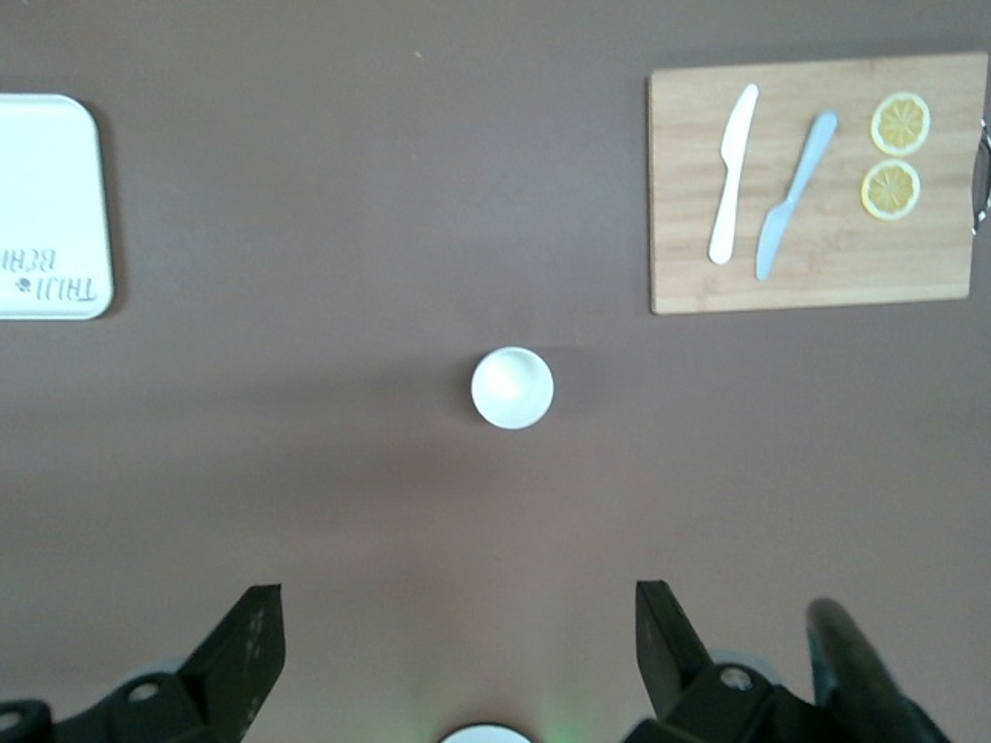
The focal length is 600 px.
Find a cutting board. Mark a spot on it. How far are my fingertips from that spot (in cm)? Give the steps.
Where the fingertips would meet: at (459, 592), depth: about 16.4 cm
Cutting board: at (841, 256), depth: about 61.8 cm
Ahead = object depth - fingertip depth = 61.8 - 16.4 = 45.4 cm
Right of the fingertips: about 36.7 cm
Down from the fingertips: about -18.2 cm
Distance = sqrt(ahead^2 + right^2 + down^2) = sqrt(45.4^2 + 36.7^2 + (-18.2)^2) = 61.1 cm
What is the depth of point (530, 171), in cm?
61.1
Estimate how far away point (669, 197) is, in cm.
60.8
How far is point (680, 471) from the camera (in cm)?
66.3
